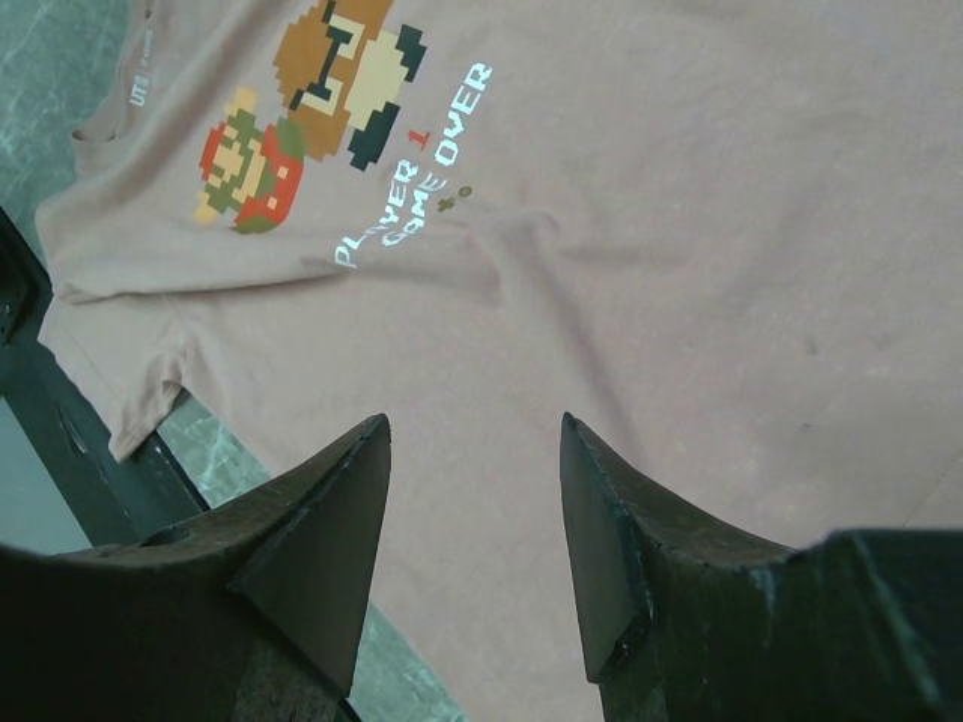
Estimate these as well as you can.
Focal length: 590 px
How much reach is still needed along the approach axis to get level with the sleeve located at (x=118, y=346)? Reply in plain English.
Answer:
Ignoring sideways offset, the sleeve located at (x=118, y=346) is ahead of the fingertips along the gripper's pointing direction by 0.214 metres.
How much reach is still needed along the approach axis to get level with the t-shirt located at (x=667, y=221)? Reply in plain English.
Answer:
Ignoring sideways offset, the t-shirt located at (x=667, y=221) is ahead of the fingertips along the gripper's pointing direction by 0.134 metres.
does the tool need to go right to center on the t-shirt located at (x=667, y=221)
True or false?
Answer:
true
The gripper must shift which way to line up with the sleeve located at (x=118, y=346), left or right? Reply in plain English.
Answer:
To bring the tool in line with the sleeve located at (x=118, y=346), nudge it left.
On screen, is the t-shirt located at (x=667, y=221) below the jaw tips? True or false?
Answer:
False.
